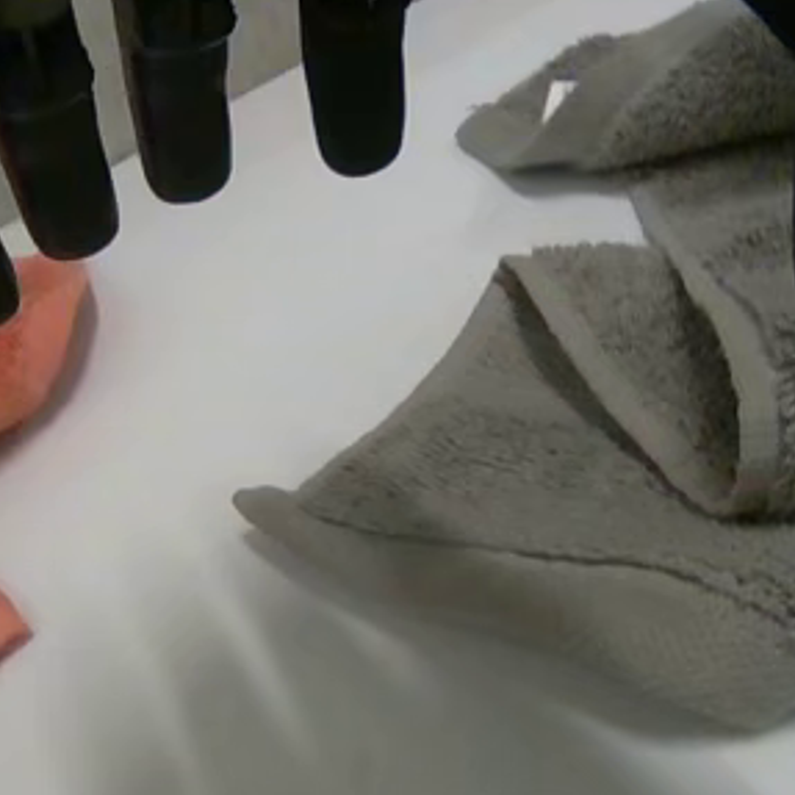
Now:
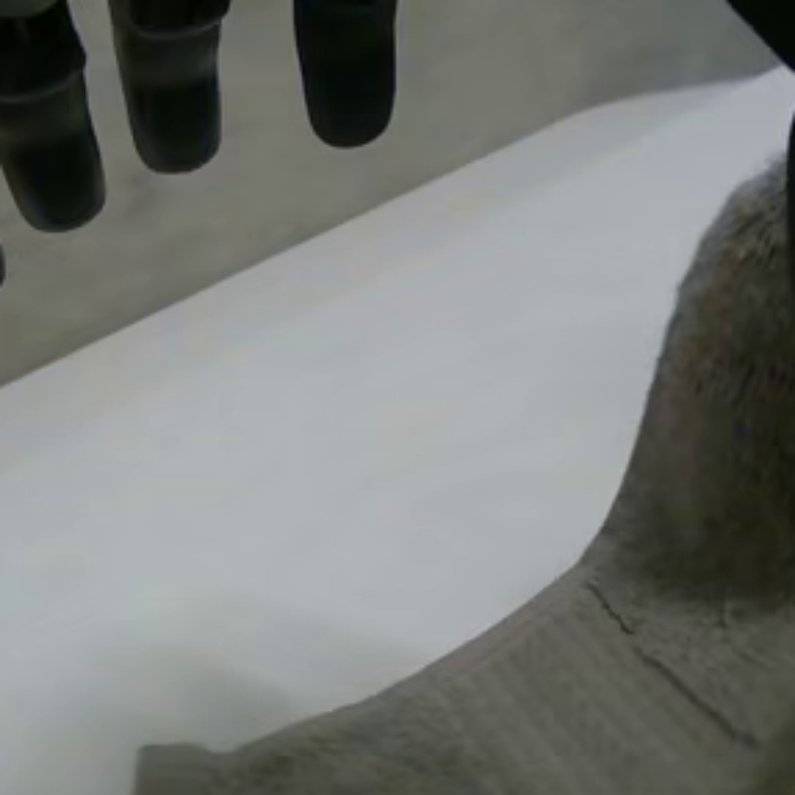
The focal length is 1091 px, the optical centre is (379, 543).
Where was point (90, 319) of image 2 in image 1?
out of view
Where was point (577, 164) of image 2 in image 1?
out of view
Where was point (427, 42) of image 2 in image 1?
out of view
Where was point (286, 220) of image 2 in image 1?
out of view
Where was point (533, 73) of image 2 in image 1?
out of view
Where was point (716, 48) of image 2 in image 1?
out of view
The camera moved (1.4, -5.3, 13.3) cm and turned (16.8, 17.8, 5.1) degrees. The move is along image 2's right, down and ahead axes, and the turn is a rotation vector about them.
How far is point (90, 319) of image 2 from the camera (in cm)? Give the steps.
In image 1: out of view, so can't triangulate
Depth: about 66.7 cm
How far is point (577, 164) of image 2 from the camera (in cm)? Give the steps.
In image 1: out of view, so can't triangulate
Depth: about 69.5 cm
